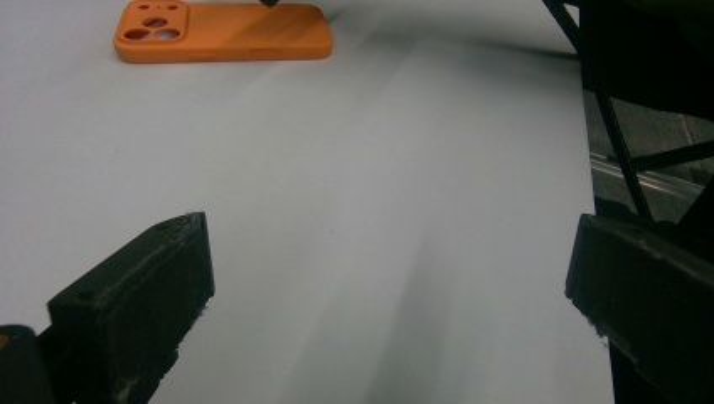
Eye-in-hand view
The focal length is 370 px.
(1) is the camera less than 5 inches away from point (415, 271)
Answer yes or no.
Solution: no
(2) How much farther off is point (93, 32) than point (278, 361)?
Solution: 5.0 inches
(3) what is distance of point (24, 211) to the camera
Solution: 6.5 inches
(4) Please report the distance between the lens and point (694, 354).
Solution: 2.5 inches
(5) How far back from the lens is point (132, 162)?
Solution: 7.6 inches
